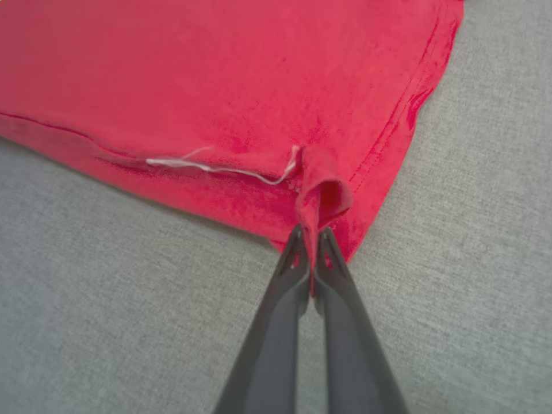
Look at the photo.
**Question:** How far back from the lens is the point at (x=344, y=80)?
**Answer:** 16.7 cm

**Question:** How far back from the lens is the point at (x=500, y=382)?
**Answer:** 10.8 cm

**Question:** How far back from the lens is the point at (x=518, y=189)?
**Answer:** 13.3 cm

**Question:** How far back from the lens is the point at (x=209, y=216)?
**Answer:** 15.3 cm

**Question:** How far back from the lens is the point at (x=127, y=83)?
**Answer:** 19.6 cm

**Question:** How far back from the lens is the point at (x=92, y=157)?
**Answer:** 17.8 cm

